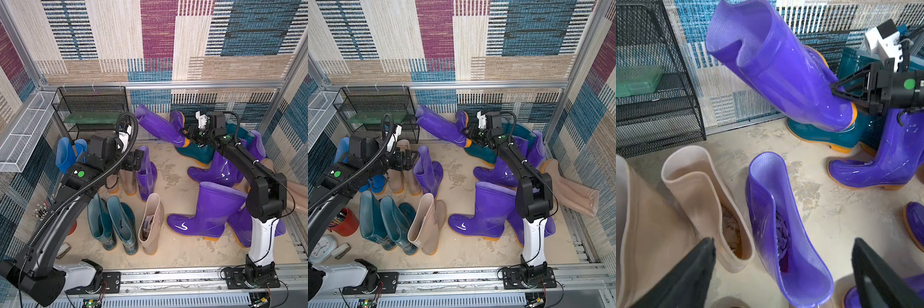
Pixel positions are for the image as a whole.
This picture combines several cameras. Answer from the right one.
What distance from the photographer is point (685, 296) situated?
2.73 inches

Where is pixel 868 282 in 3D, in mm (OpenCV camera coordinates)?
(50, 60, 83)

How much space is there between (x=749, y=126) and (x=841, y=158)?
12.98 inches

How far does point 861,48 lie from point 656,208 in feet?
2.295

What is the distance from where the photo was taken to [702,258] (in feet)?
0.272

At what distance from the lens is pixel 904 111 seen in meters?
0.276

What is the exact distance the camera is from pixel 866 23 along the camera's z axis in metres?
0.499

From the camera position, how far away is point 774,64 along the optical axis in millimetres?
213

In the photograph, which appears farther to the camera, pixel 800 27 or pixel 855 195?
pixel 855 195

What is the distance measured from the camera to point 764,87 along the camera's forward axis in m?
0.240

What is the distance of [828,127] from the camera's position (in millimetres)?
319

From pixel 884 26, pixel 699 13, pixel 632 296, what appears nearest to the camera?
pixel 632 296

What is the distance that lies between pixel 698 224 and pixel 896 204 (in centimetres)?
52.5

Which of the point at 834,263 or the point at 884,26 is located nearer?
the point at 884,26

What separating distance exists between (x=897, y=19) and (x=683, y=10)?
626 mm

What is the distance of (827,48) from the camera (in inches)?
20.70

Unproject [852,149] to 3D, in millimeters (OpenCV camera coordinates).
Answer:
(274, -15, 550)
